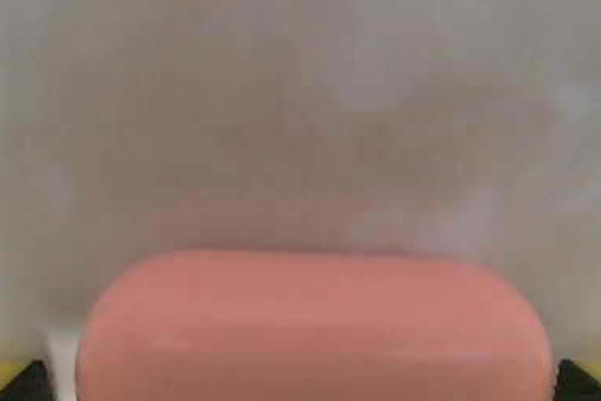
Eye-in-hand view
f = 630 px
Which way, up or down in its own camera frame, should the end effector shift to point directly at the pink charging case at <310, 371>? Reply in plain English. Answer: Go up.
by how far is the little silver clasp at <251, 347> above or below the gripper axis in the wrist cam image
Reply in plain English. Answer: There isn't a little silver clasp in this view.
